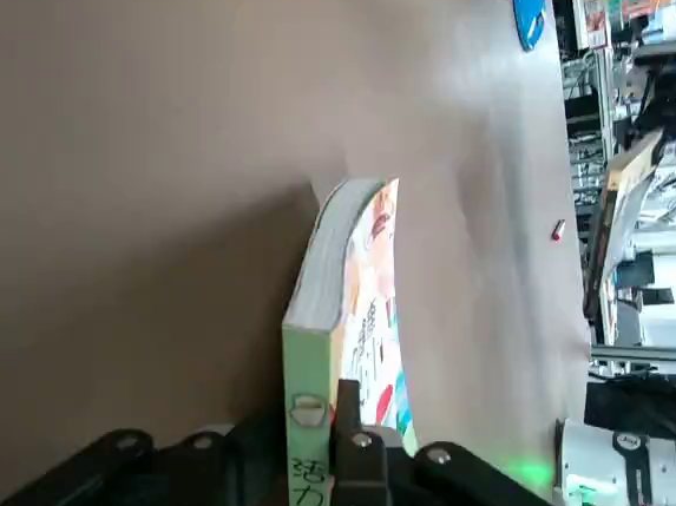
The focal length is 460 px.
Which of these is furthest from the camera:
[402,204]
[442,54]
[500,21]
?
[500,21]

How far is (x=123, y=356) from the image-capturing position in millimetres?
163

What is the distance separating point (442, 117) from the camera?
0.455 metres

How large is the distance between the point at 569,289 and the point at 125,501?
4.004 ft

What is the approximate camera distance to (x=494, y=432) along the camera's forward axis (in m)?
0.536

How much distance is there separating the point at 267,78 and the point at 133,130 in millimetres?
89

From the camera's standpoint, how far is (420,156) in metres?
0.400

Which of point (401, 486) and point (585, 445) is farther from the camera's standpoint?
point (585, 445)

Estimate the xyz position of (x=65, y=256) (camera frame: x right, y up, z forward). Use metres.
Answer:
(-0.089, -0.001, 0.149)

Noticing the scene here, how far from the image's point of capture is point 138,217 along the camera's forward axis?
0.562 feet

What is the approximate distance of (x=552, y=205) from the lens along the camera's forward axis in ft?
3.230

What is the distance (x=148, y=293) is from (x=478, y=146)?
0.471 metres

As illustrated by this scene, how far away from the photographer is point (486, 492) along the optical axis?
0.089 meters

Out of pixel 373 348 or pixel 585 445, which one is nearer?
pixel 373 348

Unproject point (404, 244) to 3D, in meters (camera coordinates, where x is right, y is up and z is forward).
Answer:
(0.052, 0.007, 0.362)

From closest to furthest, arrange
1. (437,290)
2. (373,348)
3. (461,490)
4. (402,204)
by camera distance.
1. (461,490)
2. (373,348)
3. (402,204)
4. (437,290)

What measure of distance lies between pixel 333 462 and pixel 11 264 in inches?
4.37

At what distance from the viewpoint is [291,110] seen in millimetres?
253

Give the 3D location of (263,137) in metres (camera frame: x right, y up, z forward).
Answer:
(-0.038, 0.059, 0.232)

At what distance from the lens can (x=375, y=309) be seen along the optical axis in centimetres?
26.2

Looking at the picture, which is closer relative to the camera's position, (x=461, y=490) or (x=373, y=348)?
(x=461, y=490)

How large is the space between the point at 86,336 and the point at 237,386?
0.073m

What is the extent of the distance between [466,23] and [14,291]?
554mm
